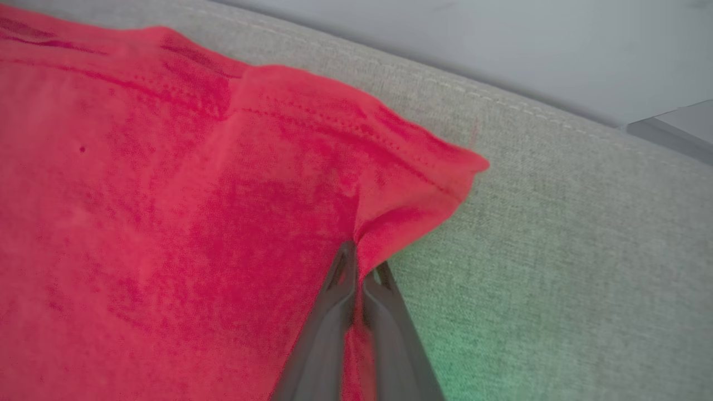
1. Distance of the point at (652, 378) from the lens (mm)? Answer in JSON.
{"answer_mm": 129}
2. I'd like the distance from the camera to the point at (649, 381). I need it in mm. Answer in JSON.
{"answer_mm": 129}
